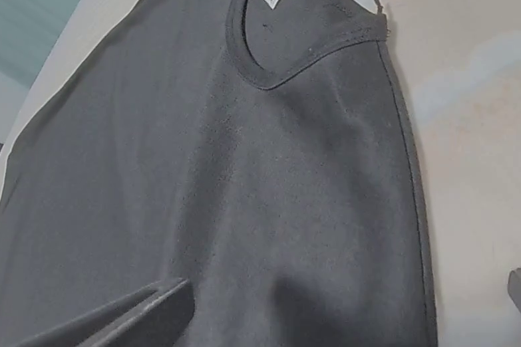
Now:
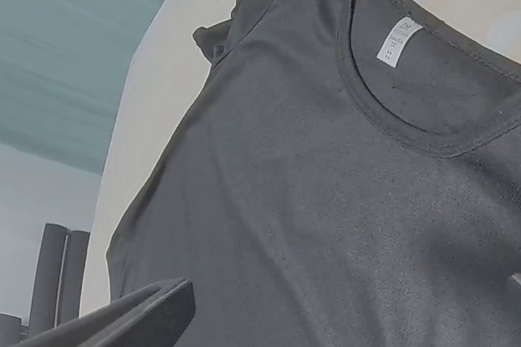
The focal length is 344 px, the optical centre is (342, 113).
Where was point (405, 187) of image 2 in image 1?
[238, 113]
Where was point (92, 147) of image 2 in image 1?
[31, 59]
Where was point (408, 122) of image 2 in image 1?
[262, 58]
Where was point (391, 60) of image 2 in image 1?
[272, 2]
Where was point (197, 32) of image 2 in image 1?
out of view
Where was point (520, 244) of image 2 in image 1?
[302, 177]
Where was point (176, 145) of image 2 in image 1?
[93, 60]
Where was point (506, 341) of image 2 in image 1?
[262, 268]
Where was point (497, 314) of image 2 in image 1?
[263, 240]
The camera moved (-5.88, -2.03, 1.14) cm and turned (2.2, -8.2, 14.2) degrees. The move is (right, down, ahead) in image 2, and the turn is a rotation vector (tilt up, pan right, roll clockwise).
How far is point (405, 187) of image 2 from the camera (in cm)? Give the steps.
Same point in image 1: (238, 113)
Lens distortion: small
With the camera's turn undone = (238, 113) rotated by (-2.2, 8.2, -14.2) degrees = (294, 145)
Parallax in x = 294 − 405 = -111 px
Pixels from centre = 294 − 342 = -48 px
Depth = (focal length × move right − pixels from centre × move ahead) / parallax = (344 × (-5.88) − (-48) × 1.14) / (-111) = (-2022.72 − (-54.72)) / (-111) = -1968 / (-111) = 17.7 cm
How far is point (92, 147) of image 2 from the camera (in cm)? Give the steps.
Same point in image 1: (31, 59)
Lens distortion: too large to triangulate
Depth by eye ≈ 207.8 cm
